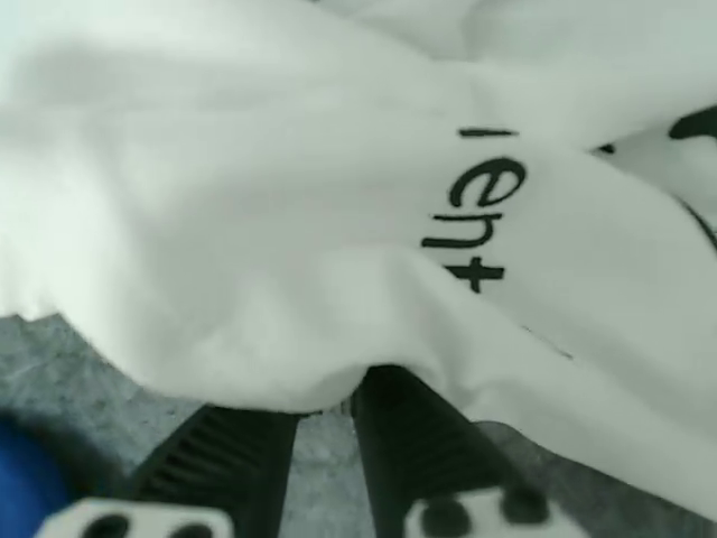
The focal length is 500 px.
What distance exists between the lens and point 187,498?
0.097m

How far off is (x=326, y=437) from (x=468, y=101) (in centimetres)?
9.5

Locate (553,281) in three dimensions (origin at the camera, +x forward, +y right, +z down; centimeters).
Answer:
(14.1, 5.5, 0.3)

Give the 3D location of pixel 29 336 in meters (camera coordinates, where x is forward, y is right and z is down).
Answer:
(0.122, -0.079, 0.016)

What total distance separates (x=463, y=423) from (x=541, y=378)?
1.62 inches

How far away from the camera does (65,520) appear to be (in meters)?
0.086

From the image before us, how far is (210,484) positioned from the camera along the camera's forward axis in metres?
0.101

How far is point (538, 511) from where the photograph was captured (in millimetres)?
90

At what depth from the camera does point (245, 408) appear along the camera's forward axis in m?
0.128

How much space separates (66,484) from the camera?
0.131 metres

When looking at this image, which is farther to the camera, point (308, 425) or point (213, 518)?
point (308, 425)

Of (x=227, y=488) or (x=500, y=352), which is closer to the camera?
(x=227, y=488)

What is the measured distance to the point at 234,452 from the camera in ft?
0.363

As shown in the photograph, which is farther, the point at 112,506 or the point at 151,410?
the point at 151,410

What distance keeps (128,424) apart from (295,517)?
0.183 ft

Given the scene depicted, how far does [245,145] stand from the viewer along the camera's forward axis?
0.118m
